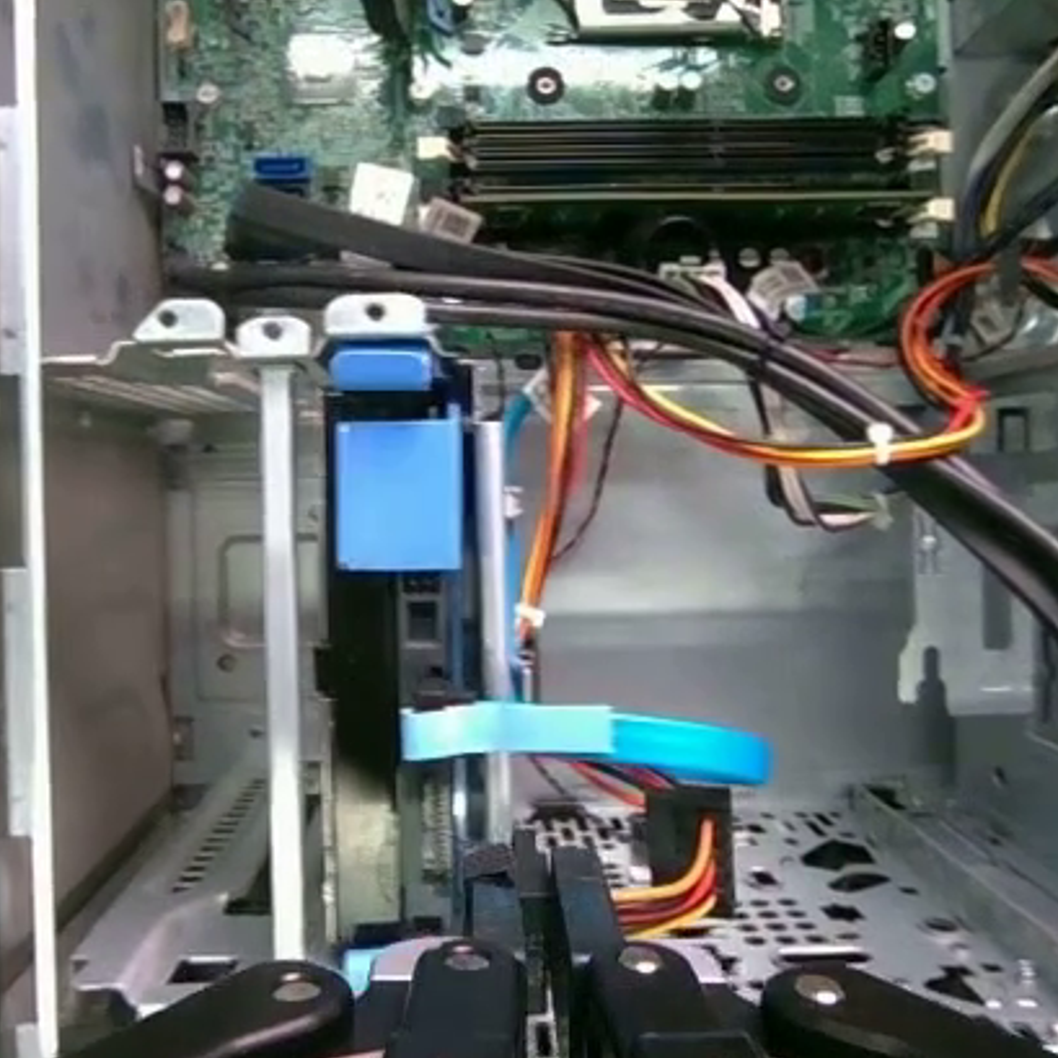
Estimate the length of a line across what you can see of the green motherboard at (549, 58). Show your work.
Physical size ~ 24.3 cm
Edges: (164, 58), (940, 58)
Apparent size = 940 - 164 = 776 px
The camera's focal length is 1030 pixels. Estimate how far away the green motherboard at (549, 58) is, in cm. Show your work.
Distance = focal length * physical size / apparent size = 1030 * 24.3 / 776 = 32.3 cm
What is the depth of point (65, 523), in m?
0.24
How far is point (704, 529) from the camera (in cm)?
33.5
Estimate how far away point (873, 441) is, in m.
0.23
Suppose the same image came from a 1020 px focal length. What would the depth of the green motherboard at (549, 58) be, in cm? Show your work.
Distance = focal length * physical size / apparent size = 1020 * 24.3 / 776 = 31.9 cm
